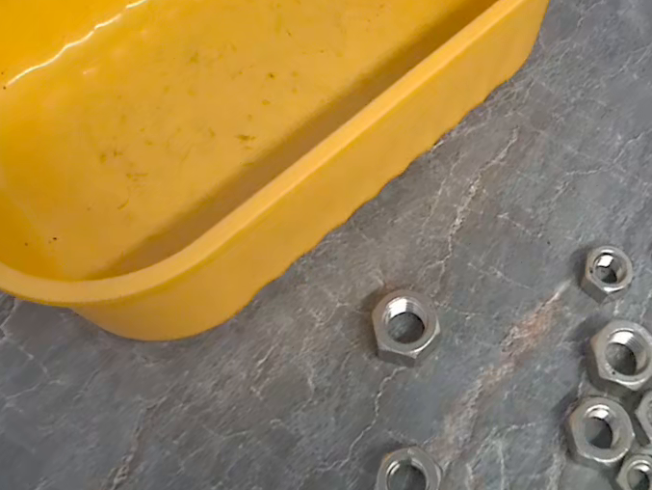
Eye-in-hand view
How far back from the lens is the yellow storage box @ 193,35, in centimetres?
31.1 cm
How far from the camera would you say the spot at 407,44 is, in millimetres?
301 mm
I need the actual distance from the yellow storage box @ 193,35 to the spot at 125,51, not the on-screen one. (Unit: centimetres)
2.9 cm
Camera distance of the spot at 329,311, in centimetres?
25.1 cm
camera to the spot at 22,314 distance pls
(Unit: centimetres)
26.2 cm
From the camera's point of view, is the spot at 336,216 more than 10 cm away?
yes
